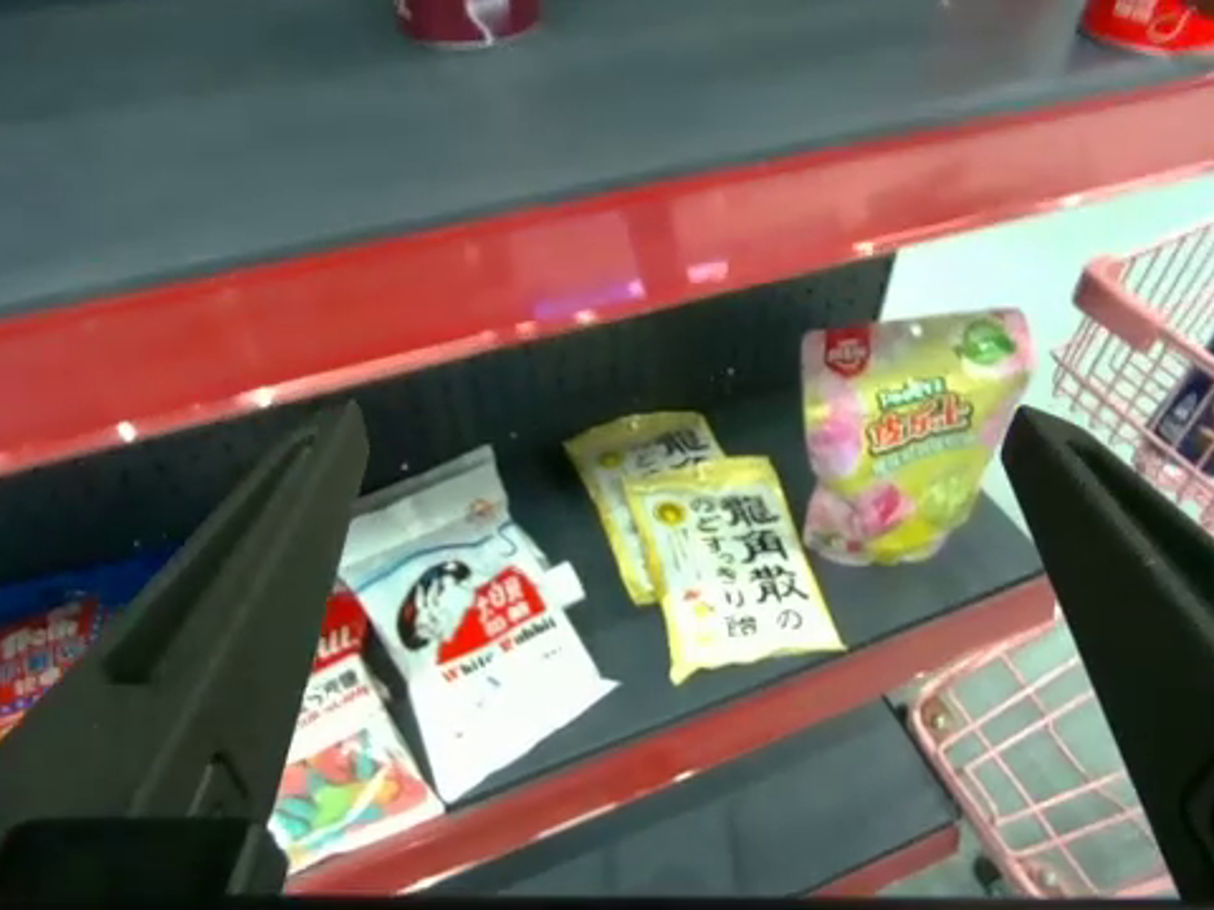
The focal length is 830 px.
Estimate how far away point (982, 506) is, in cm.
71.1
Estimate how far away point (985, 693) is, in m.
1.097
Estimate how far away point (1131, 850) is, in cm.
95.9
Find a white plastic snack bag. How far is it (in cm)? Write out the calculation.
Position in the image: (464, 595)
Edges: (393, 656), (573, 574)
Apparent size = sqrt((573 - 393)^2 + (656 - 574)^2) = 198 px
Physical size ≈ 14.2 cm
Distance from the camera = focal length * physical size / apparent size = 830 * 14.2 / 198 = 59.5 cm
